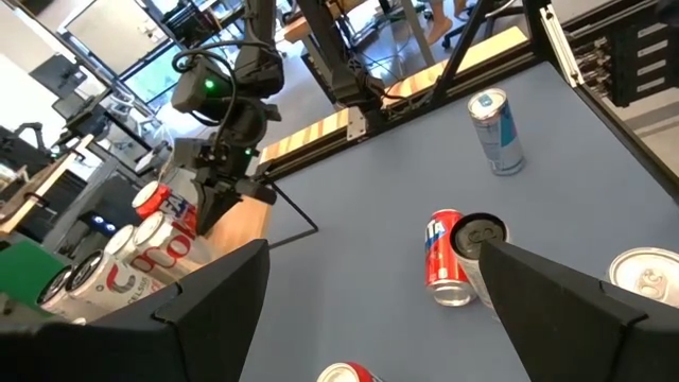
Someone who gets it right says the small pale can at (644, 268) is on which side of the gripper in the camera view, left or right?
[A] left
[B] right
B
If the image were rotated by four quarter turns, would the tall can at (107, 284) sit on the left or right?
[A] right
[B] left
B
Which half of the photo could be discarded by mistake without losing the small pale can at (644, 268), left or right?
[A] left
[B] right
A
